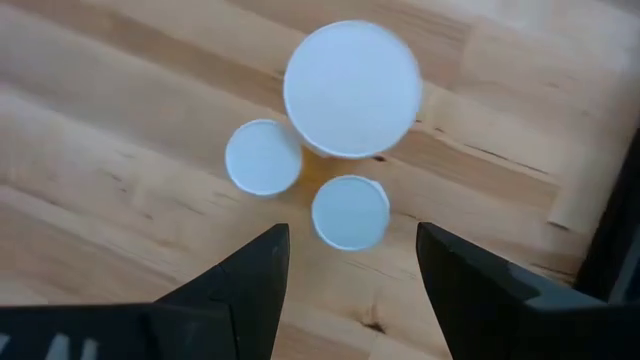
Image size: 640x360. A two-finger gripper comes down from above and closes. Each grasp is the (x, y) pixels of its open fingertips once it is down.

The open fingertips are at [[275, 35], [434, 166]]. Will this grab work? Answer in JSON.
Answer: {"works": true}

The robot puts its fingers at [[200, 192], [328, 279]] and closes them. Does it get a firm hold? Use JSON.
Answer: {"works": false, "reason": "slips"}

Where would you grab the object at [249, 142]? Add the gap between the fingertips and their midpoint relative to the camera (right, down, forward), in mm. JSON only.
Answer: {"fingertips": [[333, 13], [341, 205]], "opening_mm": 80, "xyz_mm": [4, -29, 135]}

